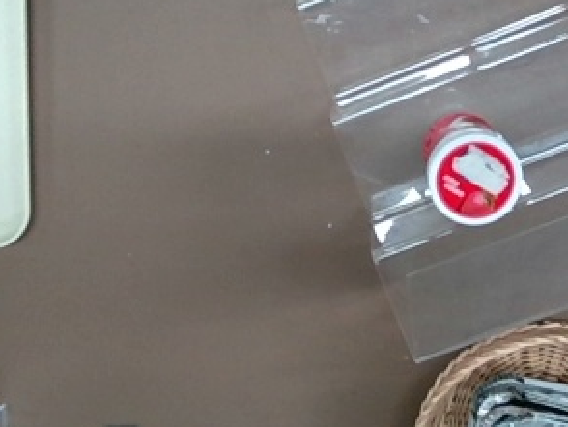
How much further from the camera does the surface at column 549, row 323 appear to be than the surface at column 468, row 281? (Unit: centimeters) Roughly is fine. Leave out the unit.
11

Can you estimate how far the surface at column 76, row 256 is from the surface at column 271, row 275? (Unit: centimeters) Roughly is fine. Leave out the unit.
15

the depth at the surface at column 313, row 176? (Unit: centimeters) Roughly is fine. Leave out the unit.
60

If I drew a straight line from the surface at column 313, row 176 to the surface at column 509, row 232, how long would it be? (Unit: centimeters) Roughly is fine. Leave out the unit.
16

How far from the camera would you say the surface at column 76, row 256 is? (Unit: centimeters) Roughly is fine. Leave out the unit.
65

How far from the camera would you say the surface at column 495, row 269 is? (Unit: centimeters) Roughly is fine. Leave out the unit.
49

